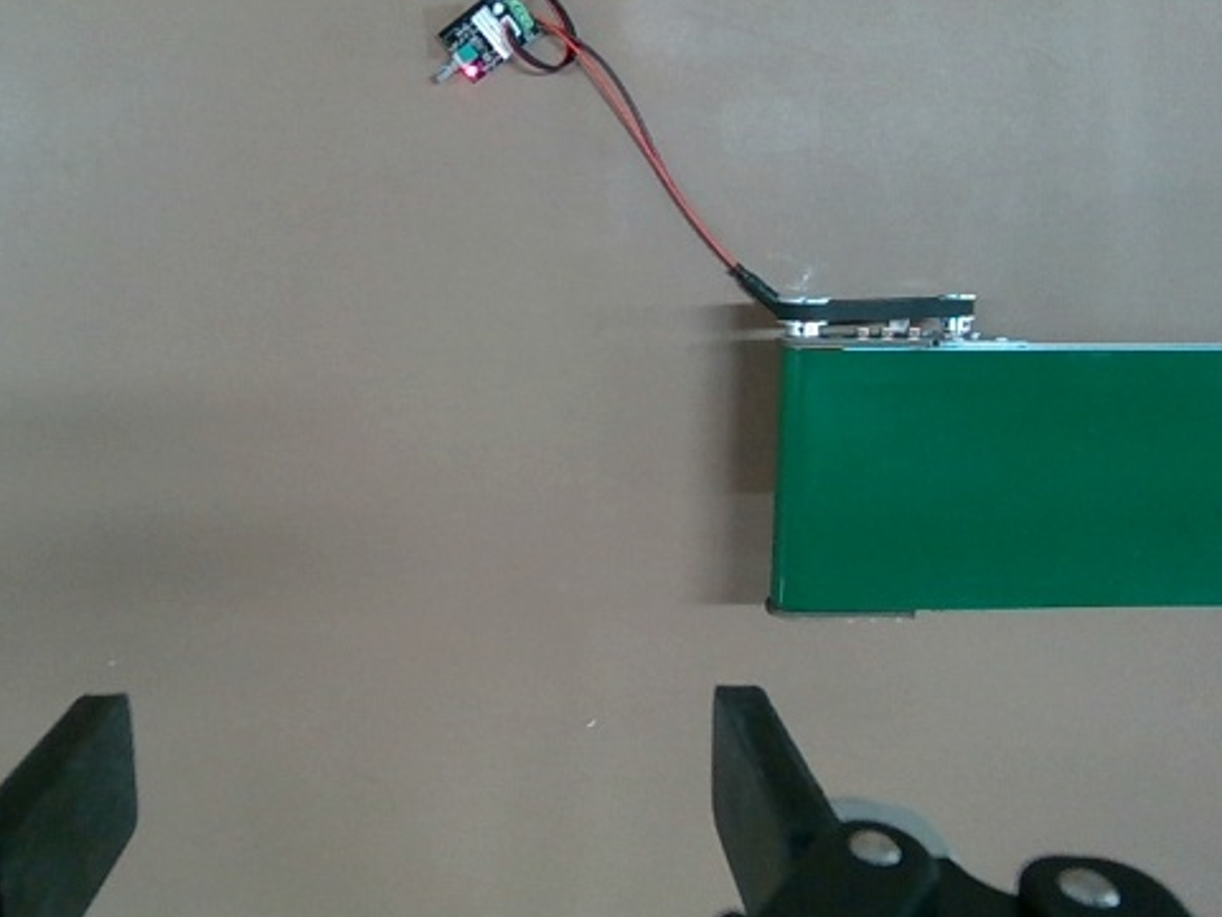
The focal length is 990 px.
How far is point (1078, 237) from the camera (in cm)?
59.9
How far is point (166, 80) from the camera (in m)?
0.573
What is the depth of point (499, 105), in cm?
58.0
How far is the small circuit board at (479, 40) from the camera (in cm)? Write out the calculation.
Physical span ≈ 6.4 cm
Edge pixels: (435, 75), (524, 7)
Apparent span = √((524 − 435)² + (75 − 7)²) = 112 px
Depth = focal length × physical span ÷ apparent span = 990 × 6.4 ÷ 112 = 56.6 cm
